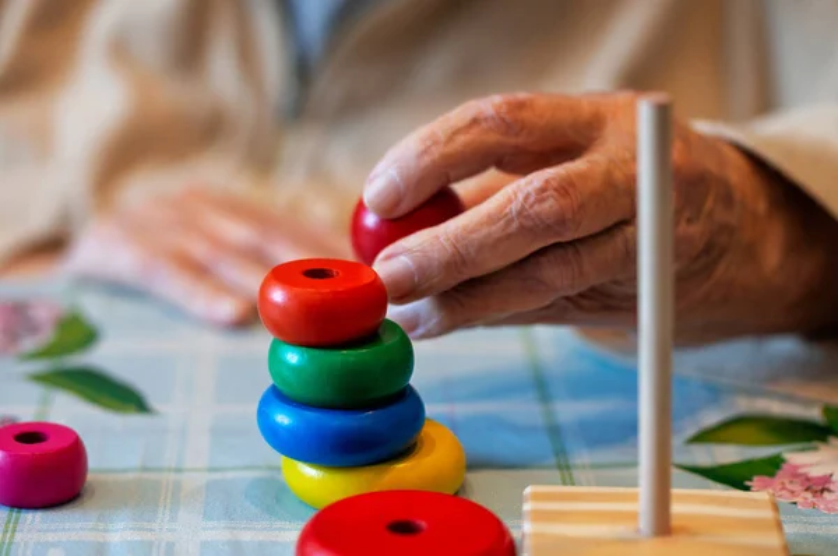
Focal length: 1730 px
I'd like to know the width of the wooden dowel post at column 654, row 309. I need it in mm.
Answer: 8 millimeters.
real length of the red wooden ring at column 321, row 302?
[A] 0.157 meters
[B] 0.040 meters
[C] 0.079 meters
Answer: [B] 0.040 meters
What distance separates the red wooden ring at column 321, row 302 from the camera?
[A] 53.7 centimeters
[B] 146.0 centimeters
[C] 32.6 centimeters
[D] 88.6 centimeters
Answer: [A] 53.7 centimeters
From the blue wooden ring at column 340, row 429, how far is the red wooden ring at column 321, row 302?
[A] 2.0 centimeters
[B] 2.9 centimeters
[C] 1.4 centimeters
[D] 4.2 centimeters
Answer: [D] 4.2 centimeters
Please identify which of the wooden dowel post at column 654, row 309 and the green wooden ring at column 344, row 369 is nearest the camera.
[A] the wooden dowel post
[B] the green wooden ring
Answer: [A] the wooden dowel post
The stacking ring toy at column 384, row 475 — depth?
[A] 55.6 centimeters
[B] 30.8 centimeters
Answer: [A] 55.6 centimeters
